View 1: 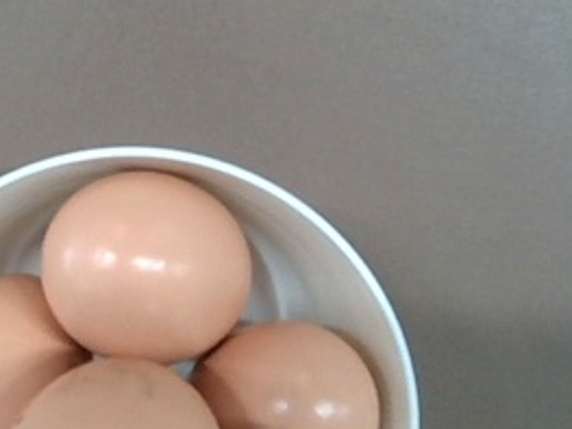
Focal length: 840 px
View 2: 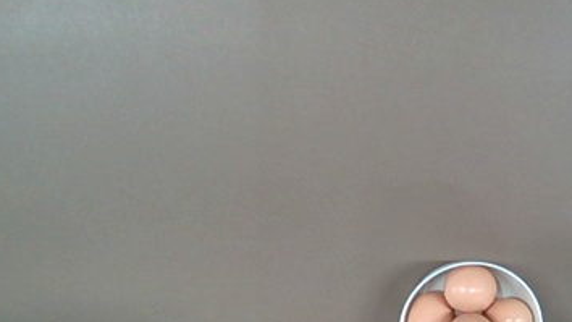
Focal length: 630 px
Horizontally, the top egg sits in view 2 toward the right.
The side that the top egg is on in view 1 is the left.
